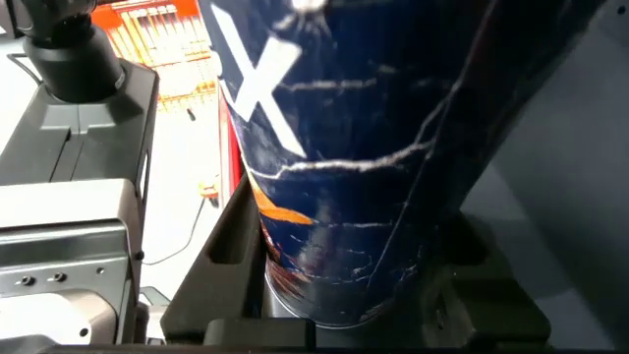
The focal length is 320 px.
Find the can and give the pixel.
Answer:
(343,177)

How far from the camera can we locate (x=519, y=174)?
182 mm

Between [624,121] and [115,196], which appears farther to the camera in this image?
[115,196]

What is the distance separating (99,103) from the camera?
392 millimetres

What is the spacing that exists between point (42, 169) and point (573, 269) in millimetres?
462

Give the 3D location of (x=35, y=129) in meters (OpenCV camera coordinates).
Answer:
(-0.321, -0.055, 0.369)

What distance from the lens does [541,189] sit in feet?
0.578

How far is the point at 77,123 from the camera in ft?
1.251

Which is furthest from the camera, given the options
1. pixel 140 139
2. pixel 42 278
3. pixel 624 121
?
pixel 140 139

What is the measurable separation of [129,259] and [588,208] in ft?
1.226

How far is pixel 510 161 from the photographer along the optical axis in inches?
7.38

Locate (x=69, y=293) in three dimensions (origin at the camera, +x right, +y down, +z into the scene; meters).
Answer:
(-0.220, 0.106, 0.287)

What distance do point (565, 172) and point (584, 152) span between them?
0.020 meters

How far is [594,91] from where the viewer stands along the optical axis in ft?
0.691

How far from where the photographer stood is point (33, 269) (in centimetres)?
29.8

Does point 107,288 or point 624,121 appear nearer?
point 624,121

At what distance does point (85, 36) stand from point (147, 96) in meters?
0.092

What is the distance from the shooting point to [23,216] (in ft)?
1.017
